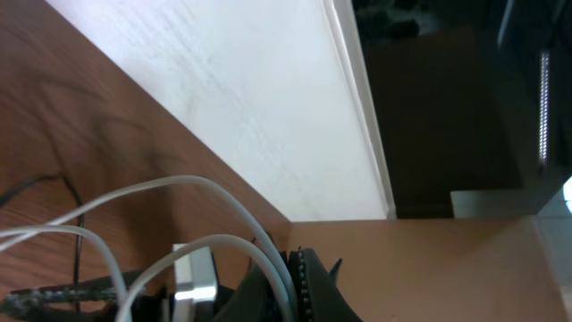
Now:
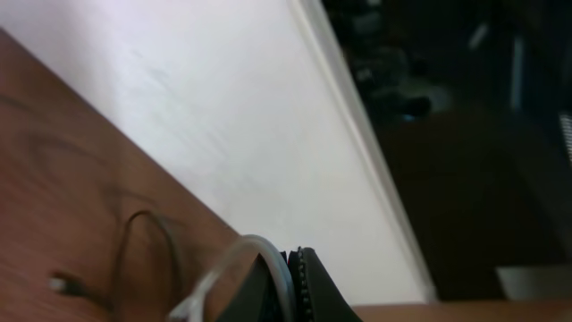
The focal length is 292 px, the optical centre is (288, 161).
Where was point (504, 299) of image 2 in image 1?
[453, 217]
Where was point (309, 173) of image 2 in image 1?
[284, 77]
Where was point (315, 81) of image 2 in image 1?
out of view
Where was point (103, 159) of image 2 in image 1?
[29, 35]
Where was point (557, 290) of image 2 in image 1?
[500, 211]
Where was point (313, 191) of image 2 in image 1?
[287, 99]
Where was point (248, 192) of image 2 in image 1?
[215, 96]
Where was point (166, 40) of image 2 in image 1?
out of view
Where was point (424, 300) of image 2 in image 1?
[385, 217]
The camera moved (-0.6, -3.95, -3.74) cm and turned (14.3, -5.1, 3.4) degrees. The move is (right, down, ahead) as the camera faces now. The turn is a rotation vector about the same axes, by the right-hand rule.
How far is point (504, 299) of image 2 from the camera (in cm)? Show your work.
Same point in image 1: (453, 217)
Lens distortion: small
With the camera's turn undone = (453, 217) rotated by (-14.3, 5.1, -3.4) degrees = (511, 292)
Parallax in x = 511 - 504 = 7 px, too small to triangulate
Estimated depth ≈ 84.1 cm
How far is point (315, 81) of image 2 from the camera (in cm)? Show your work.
Same point in image 1: out of view, so can't triangulate
Estimated depth ≈ 38.7 cm
